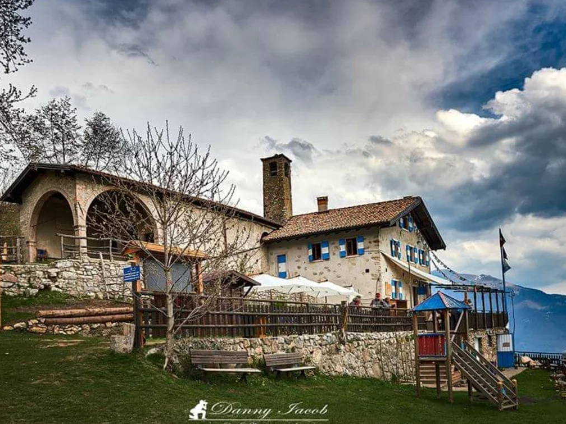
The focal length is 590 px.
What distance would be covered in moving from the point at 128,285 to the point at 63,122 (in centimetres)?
1002

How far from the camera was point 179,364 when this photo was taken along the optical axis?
38.2ft

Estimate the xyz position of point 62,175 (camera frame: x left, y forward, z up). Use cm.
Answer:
(872, 2294, 145)

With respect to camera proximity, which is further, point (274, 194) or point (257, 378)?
point (274, 194)

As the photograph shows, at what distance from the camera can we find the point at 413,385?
64.8 ft

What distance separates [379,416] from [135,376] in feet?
16.3

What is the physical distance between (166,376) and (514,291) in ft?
117

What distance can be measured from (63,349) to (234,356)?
3552 mm

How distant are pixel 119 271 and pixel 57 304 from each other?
413 cm

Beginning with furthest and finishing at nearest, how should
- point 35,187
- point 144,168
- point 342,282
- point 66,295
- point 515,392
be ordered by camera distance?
point 342,282 → point 35,187 → point 66,295 → point 515,392 → point 144,168

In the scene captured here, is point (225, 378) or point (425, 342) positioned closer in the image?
point (225, 378)

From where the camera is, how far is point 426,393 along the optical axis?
17328 millimetres

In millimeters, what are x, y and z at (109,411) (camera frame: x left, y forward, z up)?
(2522, 8442, -2907)

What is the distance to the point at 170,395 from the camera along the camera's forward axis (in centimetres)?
988

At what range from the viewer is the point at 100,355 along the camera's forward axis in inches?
439

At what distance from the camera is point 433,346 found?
71.5ft

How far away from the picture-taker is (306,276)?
32674 mm

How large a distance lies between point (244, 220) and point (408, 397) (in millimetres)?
16845

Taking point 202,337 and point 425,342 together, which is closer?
point 202,337

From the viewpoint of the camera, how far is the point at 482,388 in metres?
15.6

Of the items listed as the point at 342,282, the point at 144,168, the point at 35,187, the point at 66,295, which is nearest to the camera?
the point at 144,168

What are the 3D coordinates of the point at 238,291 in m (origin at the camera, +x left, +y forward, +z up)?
(1.63, 21.23, -2.89)

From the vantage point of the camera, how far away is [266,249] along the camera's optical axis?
34.2 meters
